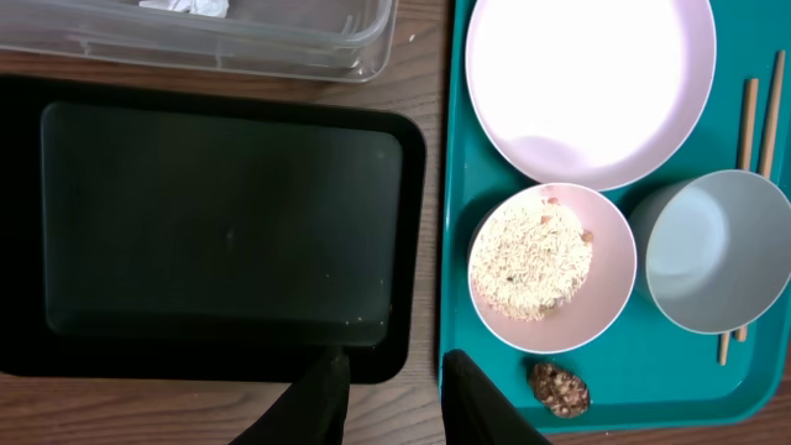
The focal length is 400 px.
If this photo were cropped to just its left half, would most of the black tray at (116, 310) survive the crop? yes
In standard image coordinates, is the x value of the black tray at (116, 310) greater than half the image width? no
